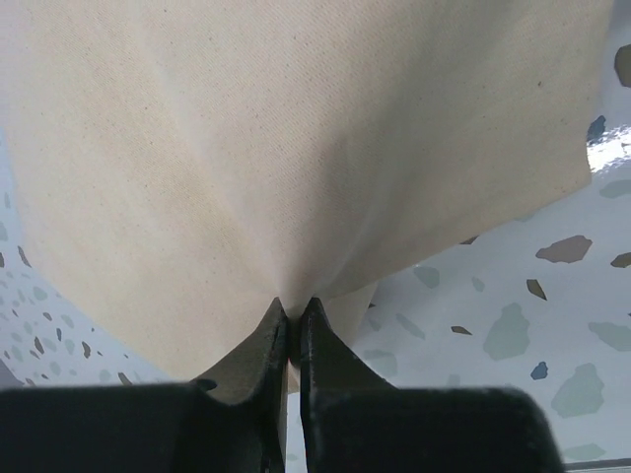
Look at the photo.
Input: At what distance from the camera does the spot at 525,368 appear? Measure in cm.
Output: 19.3 centimeters.
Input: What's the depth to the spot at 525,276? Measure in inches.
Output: That's 7.0 inches.
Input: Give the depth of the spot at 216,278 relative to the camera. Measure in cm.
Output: That's 17.4 centimeters.
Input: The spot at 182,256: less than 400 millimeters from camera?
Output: Yes.
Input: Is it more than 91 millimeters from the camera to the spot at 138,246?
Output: Yes.
